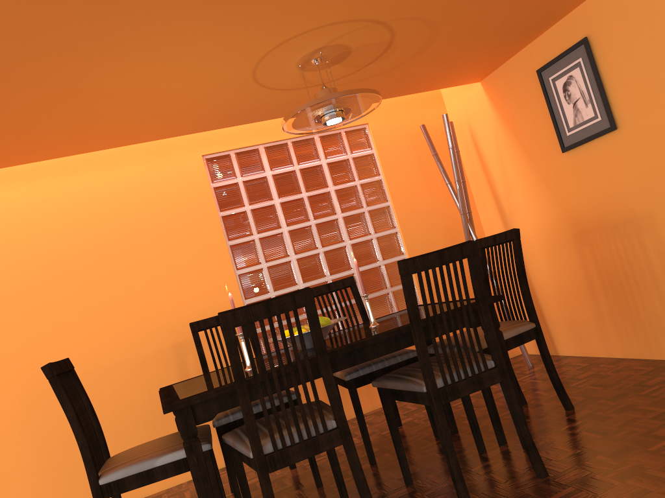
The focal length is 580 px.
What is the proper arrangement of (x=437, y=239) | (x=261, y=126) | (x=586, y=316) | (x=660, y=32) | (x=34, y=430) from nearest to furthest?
(x=660, y=32) < (x=34, y=430) < (x=586, y=316) < (x=261, y=126) < (x=437, y=239)

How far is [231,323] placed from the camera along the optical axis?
1.60 metres

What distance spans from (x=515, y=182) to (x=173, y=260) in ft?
6.67

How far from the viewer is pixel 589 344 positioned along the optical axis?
3.18 metres

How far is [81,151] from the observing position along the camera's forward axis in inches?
106

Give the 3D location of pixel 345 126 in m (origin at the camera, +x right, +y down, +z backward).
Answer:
(0.08, -0.78, -3.64)

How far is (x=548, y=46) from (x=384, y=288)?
1626mm

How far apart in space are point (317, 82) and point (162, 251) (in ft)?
4.20

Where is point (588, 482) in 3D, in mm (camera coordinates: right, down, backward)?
(770, 704, -1736)

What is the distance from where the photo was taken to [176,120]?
8.73 ft

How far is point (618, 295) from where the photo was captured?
2905mm

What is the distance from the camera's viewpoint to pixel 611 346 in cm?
304

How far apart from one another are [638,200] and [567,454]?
1299mm

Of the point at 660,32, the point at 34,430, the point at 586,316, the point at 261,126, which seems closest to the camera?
the point at 660,32

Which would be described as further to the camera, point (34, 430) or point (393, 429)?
point (34, 430)

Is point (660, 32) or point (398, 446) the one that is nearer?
point (398, 446)

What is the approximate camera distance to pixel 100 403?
2.98 m

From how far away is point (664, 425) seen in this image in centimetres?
199

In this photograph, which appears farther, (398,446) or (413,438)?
(413,438)

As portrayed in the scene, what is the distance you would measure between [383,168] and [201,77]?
165 centimetres

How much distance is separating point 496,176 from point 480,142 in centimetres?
25

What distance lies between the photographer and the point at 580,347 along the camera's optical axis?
326cm

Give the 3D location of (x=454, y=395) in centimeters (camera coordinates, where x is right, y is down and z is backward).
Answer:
(39, 47, -183)
